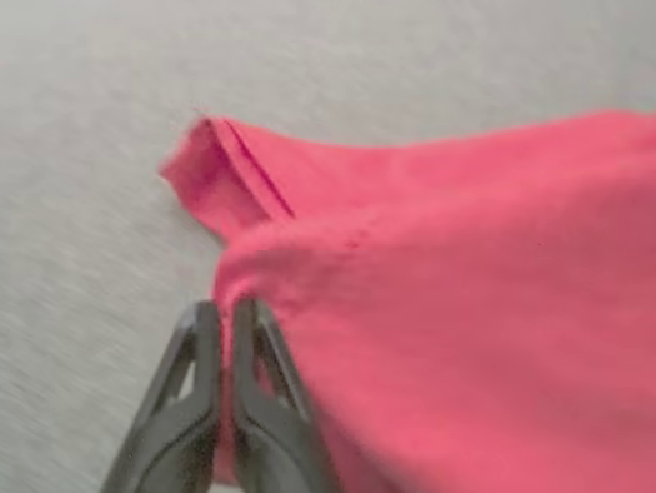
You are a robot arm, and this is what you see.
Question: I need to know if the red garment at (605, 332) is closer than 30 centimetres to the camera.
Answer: yes

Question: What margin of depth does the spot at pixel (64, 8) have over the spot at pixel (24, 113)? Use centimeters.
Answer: 8.0 centimetres

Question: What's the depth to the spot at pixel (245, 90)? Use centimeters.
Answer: 26.0 centimetres

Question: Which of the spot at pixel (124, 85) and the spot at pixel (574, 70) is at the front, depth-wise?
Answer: the spot at pixel (574, 70)

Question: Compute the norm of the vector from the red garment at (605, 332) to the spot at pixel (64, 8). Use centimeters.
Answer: 34.6 centimetres

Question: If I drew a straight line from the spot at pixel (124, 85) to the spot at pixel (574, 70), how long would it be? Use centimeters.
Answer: 18.5 centimetres

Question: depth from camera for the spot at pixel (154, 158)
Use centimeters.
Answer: 23.7 centimetres

